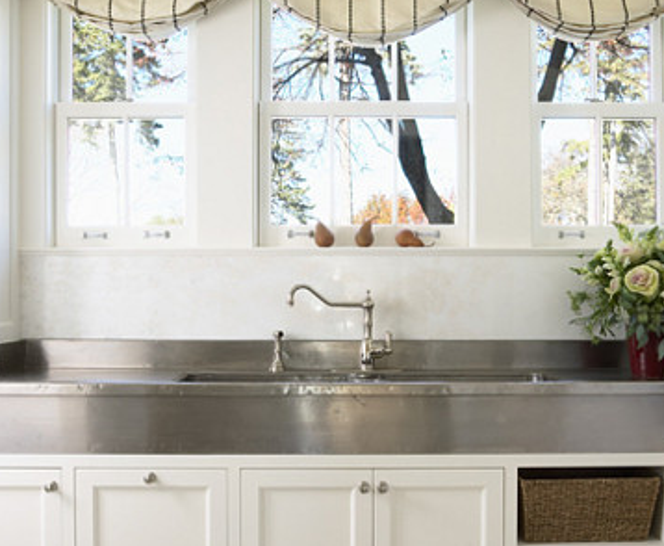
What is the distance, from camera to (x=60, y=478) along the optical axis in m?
2.54

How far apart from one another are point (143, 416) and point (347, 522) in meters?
0.70

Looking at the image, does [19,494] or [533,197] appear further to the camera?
[533,197]

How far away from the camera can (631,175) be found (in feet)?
10.4

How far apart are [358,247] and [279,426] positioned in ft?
2.69

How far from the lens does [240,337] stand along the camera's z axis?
10.1ft

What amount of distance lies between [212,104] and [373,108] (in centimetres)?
61

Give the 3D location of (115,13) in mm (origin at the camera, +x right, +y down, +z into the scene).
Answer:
(-782, -938, 3019)

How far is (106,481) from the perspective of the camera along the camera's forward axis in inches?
99.5

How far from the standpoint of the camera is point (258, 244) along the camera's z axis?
124 inches

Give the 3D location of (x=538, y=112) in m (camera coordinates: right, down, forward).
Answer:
(0.79, -0.61, 3.15)

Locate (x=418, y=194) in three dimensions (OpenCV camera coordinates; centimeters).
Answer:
(33, -30, 318)

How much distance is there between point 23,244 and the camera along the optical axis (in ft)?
10.3

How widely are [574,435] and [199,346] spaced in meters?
1.37

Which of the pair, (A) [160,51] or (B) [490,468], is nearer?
(B) [490,468]

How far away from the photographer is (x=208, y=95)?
3093 millimetres

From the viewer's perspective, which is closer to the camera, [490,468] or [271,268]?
[490,468]

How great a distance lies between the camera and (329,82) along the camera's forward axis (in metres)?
3.19

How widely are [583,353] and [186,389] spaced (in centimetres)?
148

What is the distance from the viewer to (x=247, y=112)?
3075 mm

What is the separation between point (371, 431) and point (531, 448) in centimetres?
49
